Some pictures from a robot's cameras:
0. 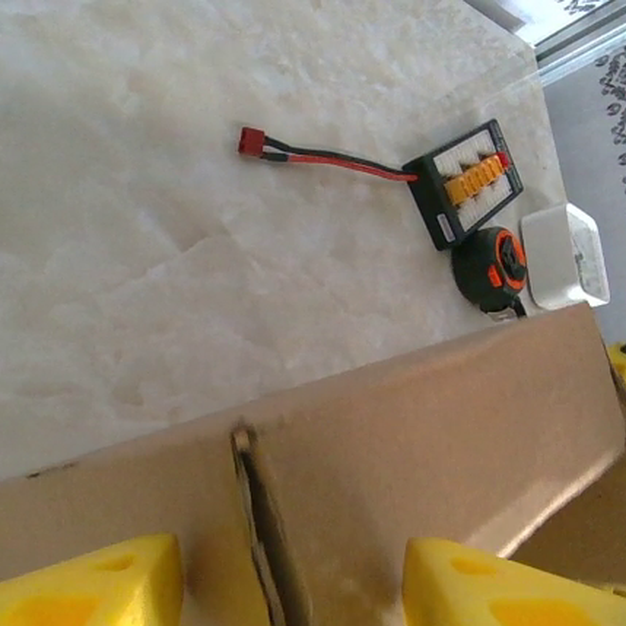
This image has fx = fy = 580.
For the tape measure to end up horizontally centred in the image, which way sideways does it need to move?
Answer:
Left.
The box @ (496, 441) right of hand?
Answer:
Yes.
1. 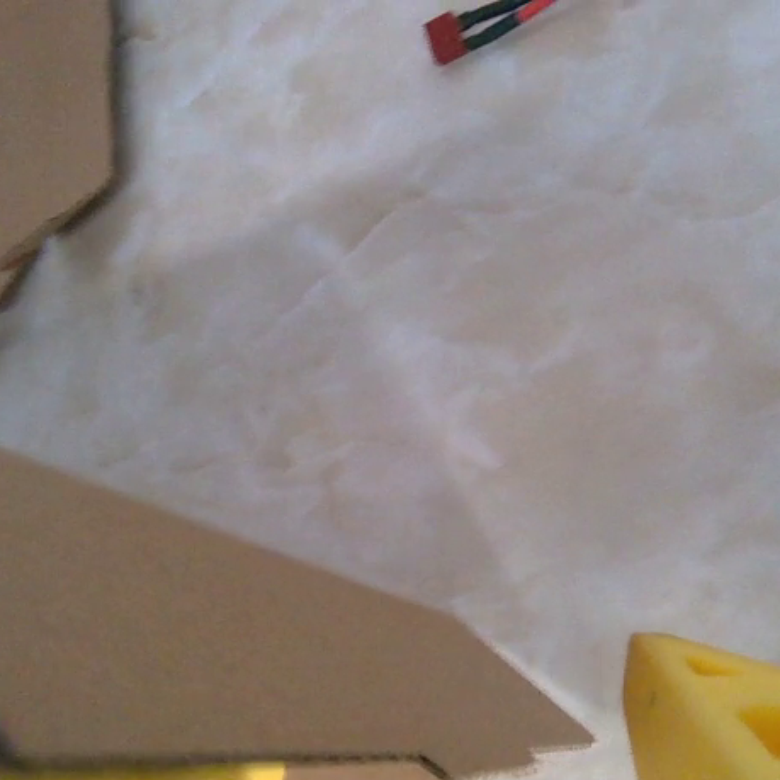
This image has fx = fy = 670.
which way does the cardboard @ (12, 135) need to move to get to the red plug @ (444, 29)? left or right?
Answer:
Right.
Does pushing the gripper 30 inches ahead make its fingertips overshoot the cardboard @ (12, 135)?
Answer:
Yes.
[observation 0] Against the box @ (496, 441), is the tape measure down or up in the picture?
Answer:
Up.
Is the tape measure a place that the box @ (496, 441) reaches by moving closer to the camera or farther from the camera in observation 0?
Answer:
Farther.
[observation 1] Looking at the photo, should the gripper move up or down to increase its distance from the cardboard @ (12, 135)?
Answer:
Down.
